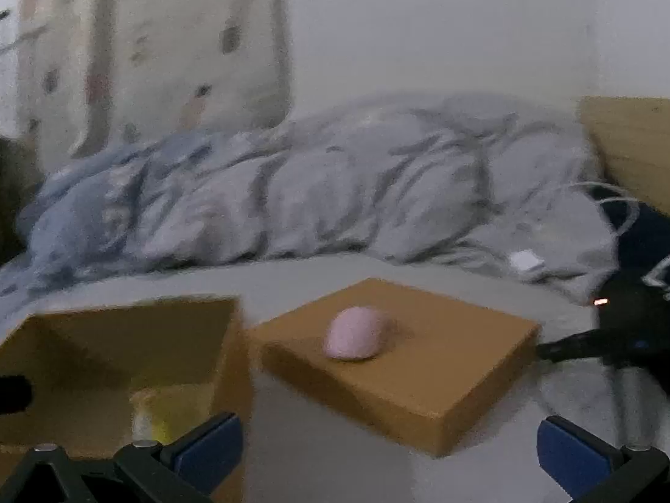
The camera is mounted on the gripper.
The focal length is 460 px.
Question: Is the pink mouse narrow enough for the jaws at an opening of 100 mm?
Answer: Yes

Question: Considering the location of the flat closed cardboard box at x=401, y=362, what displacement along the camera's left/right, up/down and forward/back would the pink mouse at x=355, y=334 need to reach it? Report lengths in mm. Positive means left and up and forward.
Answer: (-51, -30, -10)

